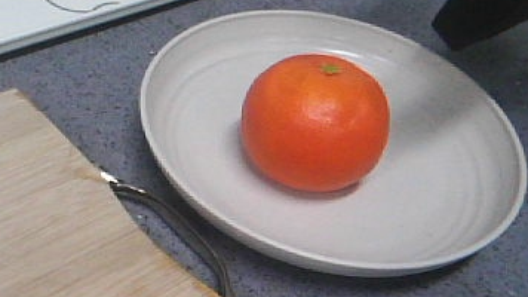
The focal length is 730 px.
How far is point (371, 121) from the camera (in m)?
0.344
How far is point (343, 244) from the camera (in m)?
0.355
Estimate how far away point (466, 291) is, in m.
0.345
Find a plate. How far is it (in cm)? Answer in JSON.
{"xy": [444, 192], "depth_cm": 38.7}
